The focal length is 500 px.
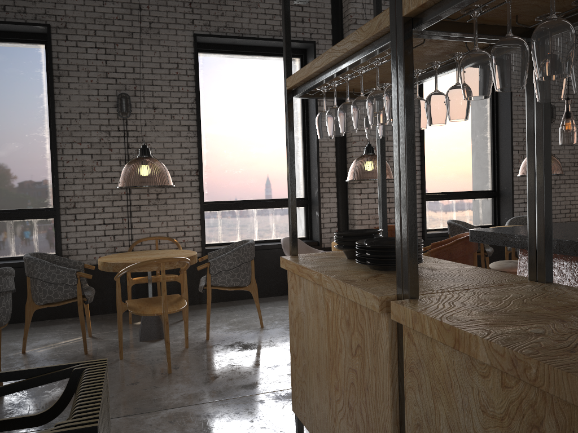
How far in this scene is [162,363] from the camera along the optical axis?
415 cm

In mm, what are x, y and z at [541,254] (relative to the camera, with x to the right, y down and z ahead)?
(939, 180, 1865)

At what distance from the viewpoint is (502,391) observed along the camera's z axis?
4.01 ft

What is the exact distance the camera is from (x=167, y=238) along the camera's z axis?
5910 millimetres

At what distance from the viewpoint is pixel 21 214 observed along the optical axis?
5.83 m

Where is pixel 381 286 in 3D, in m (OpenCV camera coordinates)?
(0.35, 0.30, 1.89)

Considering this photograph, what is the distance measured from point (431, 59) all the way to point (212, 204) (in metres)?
4.65

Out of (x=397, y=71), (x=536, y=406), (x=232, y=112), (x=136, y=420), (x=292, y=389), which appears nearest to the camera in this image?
(x=536, y=406)

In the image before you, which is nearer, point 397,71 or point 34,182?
point 397,71

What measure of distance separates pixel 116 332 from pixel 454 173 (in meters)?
5.39

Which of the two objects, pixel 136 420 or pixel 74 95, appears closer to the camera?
pixel 136 420

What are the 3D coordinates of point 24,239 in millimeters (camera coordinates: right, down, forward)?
(-3126, 391, 5916)

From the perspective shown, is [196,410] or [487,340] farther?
[196,410]

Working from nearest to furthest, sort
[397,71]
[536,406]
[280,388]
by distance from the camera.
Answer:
[536,406] → [397,71] → [280,388]

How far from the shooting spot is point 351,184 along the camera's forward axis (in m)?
6.65

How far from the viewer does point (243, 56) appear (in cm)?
669

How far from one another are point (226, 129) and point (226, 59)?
0.92 metres

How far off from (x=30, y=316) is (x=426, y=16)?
438 cm

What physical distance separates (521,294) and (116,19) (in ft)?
18.6

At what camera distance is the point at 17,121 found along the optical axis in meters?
5.86

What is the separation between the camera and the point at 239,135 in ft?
22.0

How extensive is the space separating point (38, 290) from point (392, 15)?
398 centimetres

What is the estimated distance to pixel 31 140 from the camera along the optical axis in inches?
233
